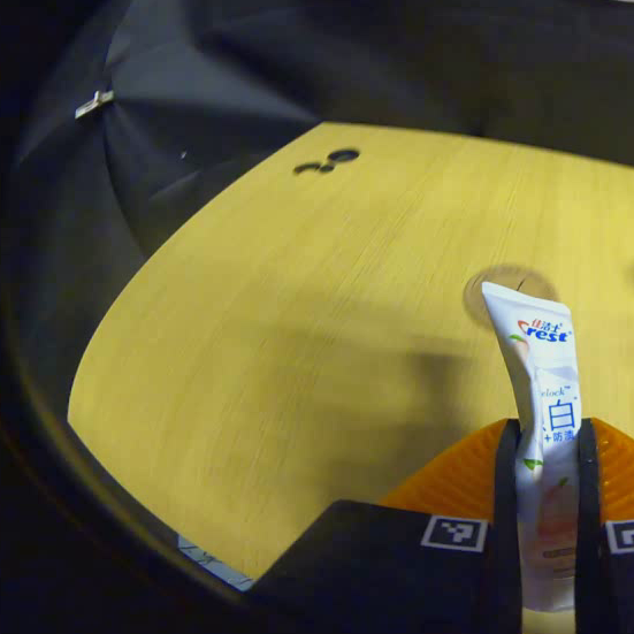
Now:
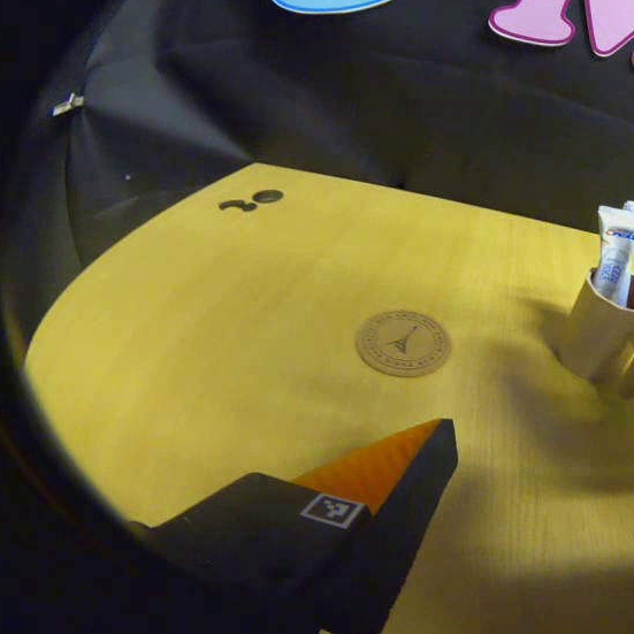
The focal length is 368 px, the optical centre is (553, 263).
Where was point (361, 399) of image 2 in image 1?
[479, 361]
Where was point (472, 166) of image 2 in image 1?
[556, 117]
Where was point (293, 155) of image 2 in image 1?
[365, 113]
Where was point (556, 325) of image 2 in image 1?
out of view
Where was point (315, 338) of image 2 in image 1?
[423, 301]
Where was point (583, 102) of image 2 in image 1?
out of view
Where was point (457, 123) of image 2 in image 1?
[540, 75]
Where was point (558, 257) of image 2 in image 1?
out of view
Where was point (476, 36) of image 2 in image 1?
out of view
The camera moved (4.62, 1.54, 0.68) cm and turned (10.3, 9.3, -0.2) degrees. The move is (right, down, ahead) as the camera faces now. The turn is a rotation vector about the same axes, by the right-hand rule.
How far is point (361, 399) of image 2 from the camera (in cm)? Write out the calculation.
Match in image 1: (479, 361)
Lens distortion: too large to triangulate
Depth by eye: about 23.8 cm
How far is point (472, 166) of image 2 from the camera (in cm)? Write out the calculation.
Match in image 1: (556, 117)
Lens distortion: too large to triangulate
Depth by eye: about 56.4 cm
